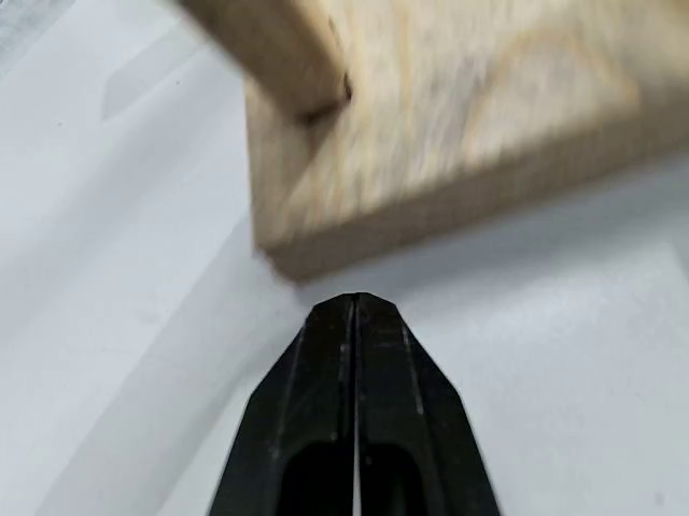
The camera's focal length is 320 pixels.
measured depth of the spot at pixel (x=2, y=285): 15.4cm
camera-to-spot at pixel (x=632, y=145) distance: 7.3cm
direct distance the spot at pixel (x=263, y=147)–the spot at pixel (x=461, y=300): 7.4cm
the spot at pixel (x=461, y=300) depth (from camera): 8.1cm
